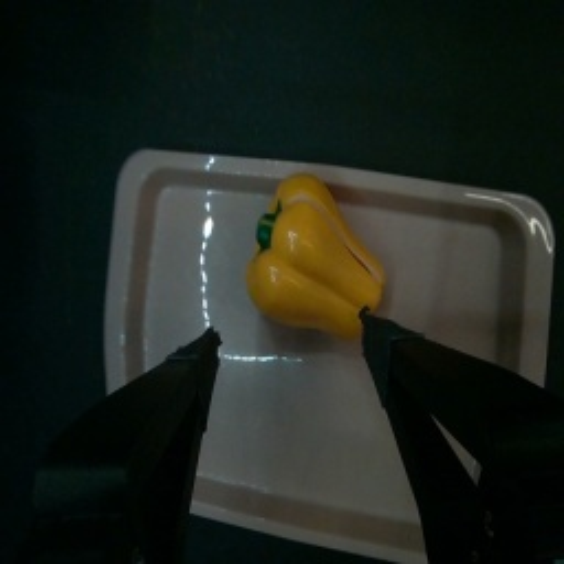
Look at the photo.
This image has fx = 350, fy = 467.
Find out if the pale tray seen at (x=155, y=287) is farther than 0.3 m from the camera nope
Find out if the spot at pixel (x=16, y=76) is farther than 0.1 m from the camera yep
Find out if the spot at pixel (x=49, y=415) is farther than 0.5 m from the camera nope
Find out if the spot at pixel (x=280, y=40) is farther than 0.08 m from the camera yep
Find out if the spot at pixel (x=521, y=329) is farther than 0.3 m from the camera nope
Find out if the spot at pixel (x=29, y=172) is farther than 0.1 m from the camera yep
